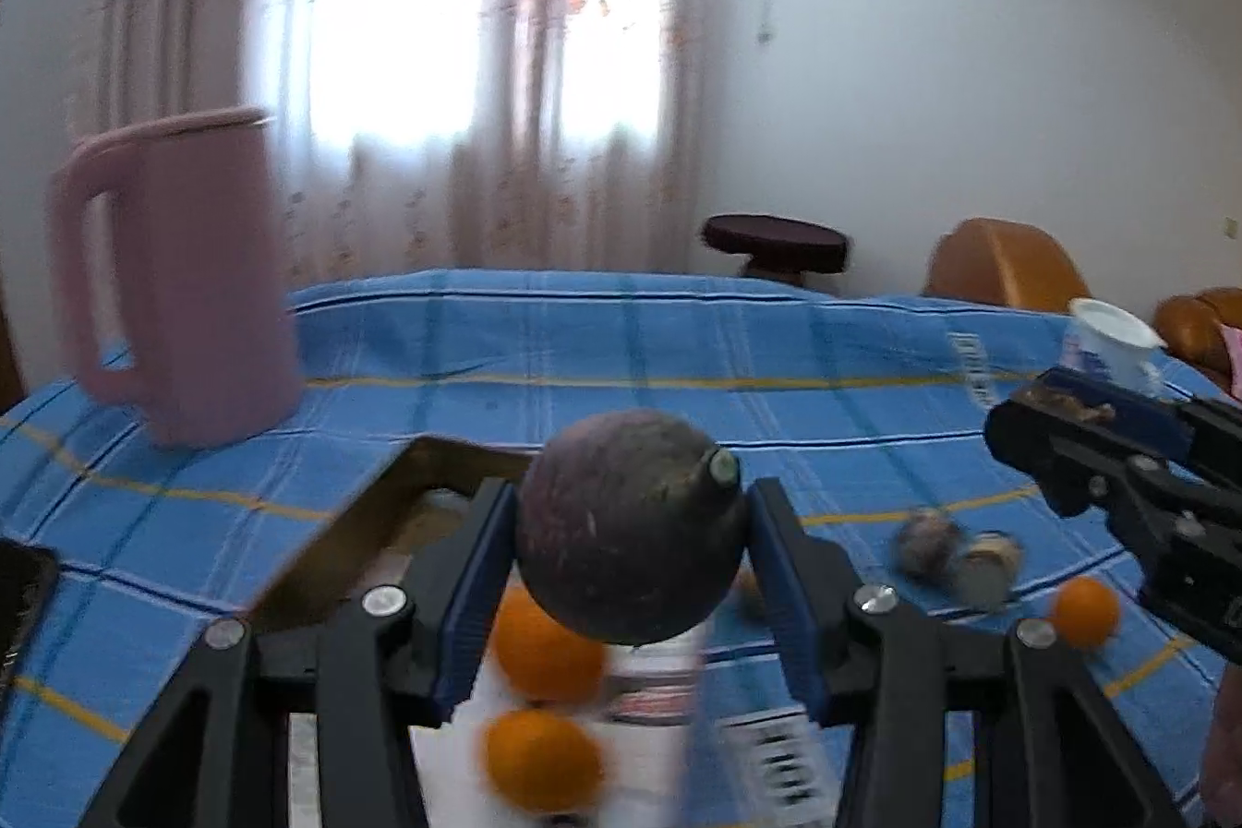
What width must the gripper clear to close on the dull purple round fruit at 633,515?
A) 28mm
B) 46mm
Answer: B)
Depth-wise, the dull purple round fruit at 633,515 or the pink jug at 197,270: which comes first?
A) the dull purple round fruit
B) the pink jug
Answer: A)
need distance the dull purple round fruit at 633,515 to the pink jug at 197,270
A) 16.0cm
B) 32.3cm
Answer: B)
